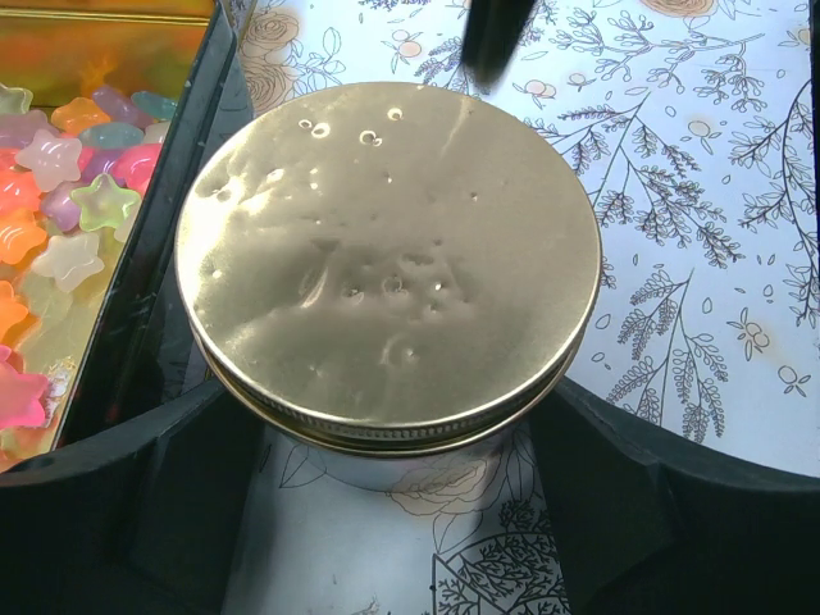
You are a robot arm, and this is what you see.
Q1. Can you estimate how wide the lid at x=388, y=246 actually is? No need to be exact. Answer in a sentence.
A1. Measured across, the lid at x=388, y=246 comes to 3 in.

